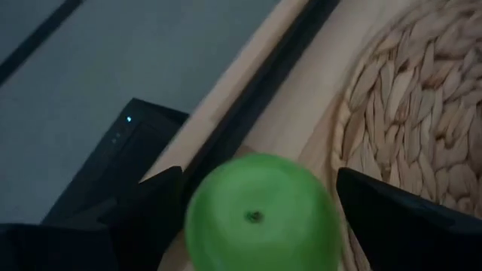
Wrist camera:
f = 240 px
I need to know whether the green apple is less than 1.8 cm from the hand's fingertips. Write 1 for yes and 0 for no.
0
